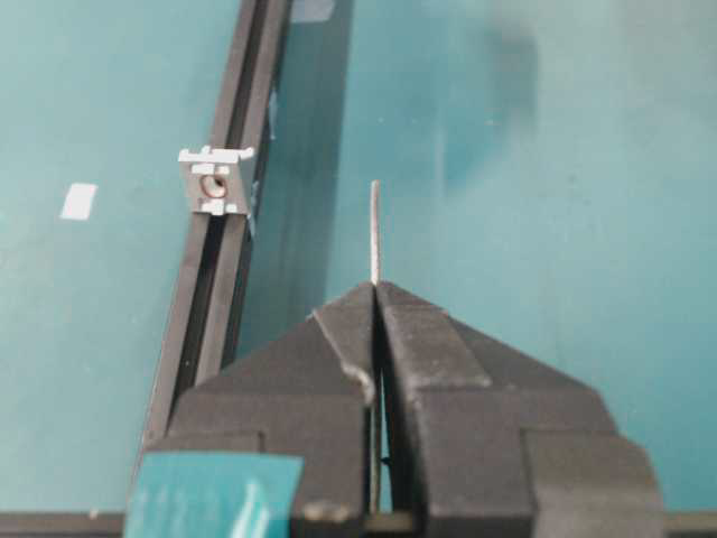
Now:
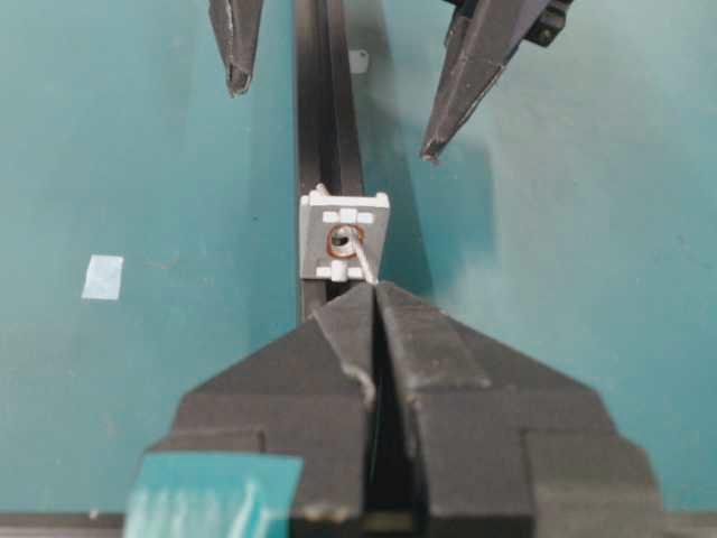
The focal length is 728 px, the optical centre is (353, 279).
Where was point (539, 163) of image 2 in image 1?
[464, 100]
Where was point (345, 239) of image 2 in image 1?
[221, 183]
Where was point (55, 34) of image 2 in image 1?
out of view
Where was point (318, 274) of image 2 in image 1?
[203, 209]
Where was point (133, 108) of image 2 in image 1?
[121, 54]
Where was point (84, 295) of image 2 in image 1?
[61, 215]
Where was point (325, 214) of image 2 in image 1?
[193, 167]
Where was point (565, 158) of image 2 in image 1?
[490, 96]
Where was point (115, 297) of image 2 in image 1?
[86, 217]
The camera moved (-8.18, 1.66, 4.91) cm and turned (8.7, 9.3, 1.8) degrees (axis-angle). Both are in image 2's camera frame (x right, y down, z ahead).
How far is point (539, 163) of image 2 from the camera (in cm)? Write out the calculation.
In image 1: (464, 100)
Lens distortion: small
With the camera's turn undone = (464, 100) rotated by (-8.7, -9.3, -1.8) degrees = (340, 214)
Parallax in x = 340 − 539 = -199 px
Pixels from centre = 340 − 353 = -13 px
Depth = (focal length × move right − pixels from centre × move ahead) ÷ parallax = (728 × (-8.18) − (-13) × 4.91) ÷ (-199) = (-5955.04 − (-63.83)) ÷ (-199) = -5891.21 ÷ (-199) = 29.6 cm
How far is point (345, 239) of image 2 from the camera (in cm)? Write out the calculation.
In image 1: (221, 183)
Lens distortion: small
With the camera's turn undone = (221, 183) rotated by (-8.7, -9.3, -1.8) degrees = (94, 299)
Parallax in x = 94 − 345 = -251 px
Pixels from centre = 94 − 353 = -259 px
Depth = (focal length × move right − pixels from centre × move ahead) ÷ parallax = (728 × (-8.18) − (-259) × 4.91) ÷ (-251) = (-5955.04 − (-1271.69)) ÷ (-251) = -4683.35 ÷ (-251) = 18.7 cm
